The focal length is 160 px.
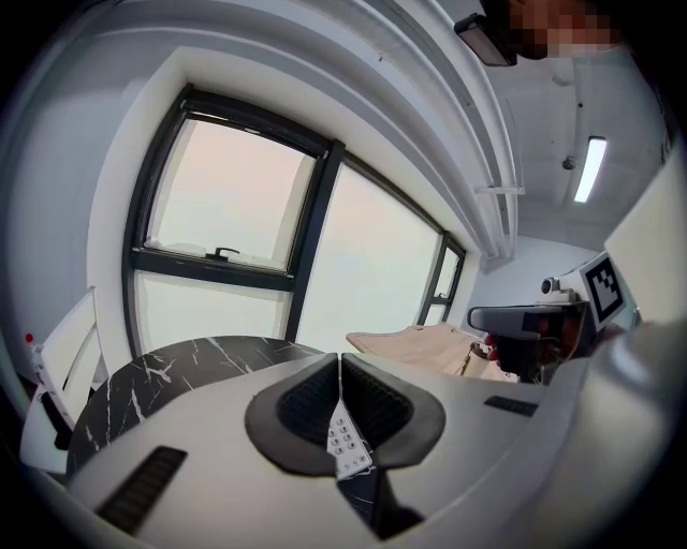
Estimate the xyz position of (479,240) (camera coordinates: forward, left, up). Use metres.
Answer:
(1.942, -2.025, 0.507)

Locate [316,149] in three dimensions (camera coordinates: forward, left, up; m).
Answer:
(0.782, 0.147, 0.718)

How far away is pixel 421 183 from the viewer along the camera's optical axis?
1.023 metres

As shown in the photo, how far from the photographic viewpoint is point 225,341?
0.488 m

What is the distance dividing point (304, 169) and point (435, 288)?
1.896m

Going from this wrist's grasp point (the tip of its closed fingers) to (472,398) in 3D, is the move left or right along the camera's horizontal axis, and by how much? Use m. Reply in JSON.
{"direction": "right", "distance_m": 0.046}

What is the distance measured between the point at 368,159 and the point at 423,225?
3.266ft

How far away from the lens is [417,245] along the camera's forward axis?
159.9cm

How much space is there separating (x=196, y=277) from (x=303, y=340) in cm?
79.2

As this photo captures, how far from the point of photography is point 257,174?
0.724m

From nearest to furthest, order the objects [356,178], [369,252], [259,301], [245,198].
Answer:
[245,198] → [259,301] → [356,178] → [369,252]

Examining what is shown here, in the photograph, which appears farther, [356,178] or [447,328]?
[447,328]

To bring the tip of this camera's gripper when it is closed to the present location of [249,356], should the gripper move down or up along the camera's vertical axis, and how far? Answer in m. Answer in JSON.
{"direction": "down", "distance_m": 0.219}

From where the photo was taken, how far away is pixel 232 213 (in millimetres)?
716

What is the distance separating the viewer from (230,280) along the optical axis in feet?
2.419

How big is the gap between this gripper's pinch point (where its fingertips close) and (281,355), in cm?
52.6

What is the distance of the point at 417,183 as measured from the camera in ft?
3.426

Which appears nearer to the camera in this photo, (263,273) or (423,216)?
(263,273)

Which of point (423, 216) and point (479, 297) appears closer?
point (423, 216)

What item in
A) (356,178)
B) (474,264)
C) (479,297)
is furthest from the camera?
(479,297)

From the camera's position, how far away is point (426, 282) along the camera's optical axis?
6.136 feet

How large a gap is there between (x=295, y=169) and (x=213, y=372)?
3.320 ft

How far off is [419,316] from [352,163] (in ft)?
5.979

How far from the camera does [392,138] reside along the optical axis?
71.7cm

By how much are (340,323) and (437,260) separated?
1426 millimetres

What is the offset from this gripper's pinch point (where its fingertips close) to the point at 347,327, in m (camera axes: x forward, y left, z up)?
(1.199, -0.036, -0.386)

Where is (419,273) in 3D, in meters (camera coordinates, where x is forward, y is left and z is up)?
(1.730, -0.875, 0.012)
